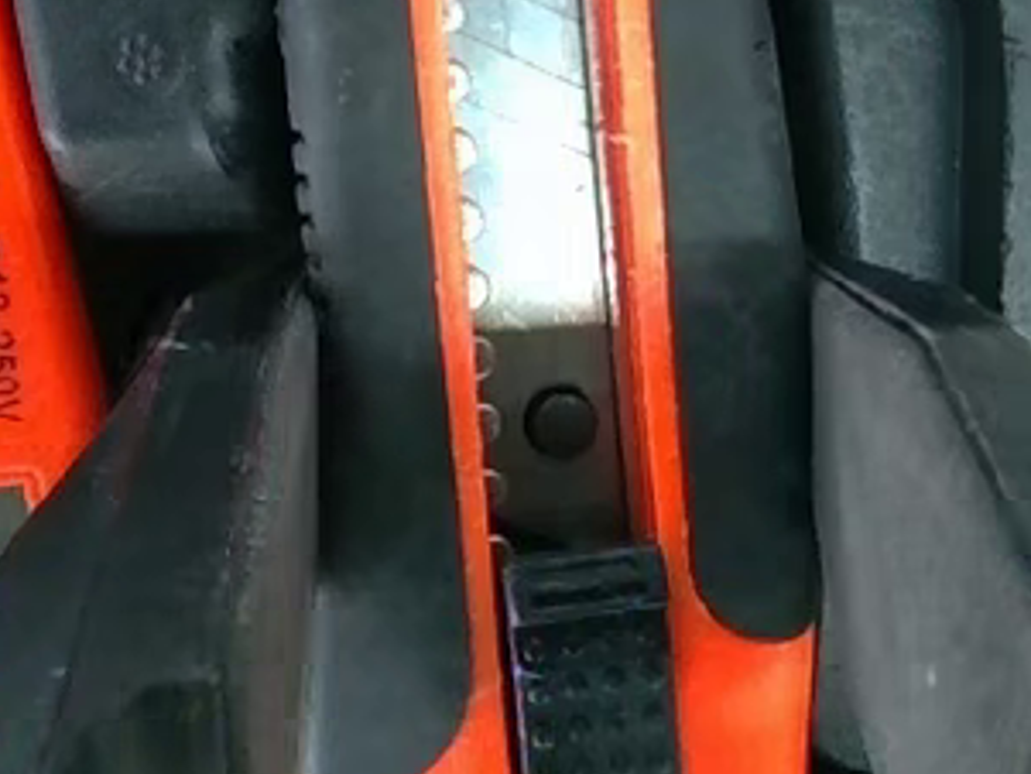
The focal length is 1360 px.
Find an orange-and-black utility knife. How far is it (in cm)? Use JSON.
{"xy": [560, 738], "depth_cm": 10.1}
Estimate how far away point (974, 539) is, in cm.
7.3
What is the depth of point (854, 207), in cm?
9.7
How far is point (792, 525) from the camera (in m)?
0.101
